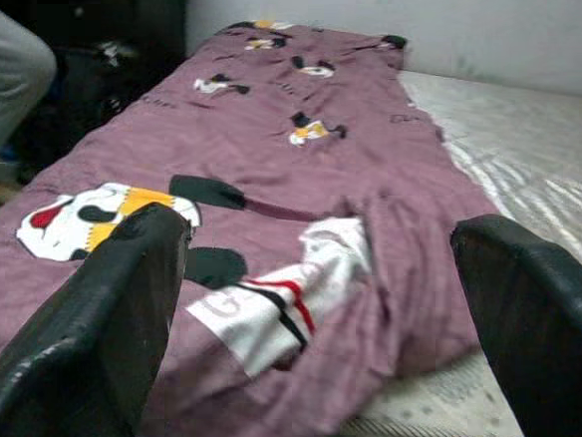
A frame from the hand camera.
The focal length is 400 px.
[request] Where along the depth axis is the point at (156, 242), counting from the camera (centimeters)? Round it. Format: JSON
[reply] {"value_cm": 8}
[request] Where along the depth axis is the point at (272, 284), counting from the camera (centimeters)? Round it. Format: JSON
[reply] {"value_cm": 29}
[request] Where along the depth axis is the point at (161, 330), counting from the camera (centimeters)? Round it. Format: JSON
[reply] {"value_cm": 8}
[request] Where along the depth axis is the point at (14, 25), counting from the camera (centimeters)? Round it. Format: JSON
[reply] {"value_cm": 88}
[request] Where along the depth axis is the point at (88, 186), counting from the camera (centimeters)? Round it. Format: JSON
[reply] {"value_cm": 51}
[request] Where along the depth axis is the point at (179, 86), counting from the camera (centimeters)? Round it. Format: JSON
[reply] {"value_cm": 89}
